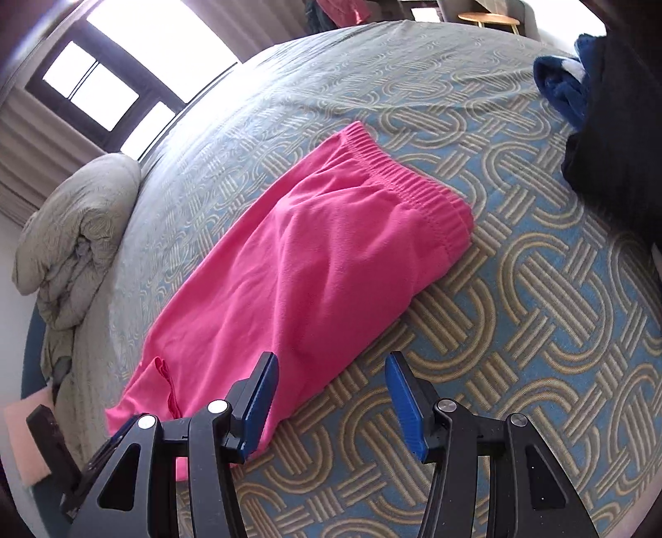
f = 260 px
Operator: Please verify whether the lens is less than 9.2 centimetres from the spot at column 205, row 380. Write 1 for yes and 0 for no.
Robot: 0
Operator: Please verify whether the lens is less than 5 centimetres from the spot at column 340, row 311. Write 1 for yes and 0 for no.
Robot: 0
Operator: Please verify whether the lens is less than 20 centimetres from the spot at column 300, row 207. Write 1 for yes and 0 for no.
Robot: 1
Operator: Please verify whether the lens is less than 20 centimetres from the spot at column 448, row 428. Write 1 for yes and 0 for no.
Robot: 1
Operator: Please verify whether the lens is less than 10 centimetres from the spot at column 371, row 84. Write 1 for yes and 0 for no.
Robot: 0
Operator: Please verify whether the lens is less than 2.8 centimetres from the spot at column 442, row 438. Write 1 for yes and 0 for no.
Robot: 0
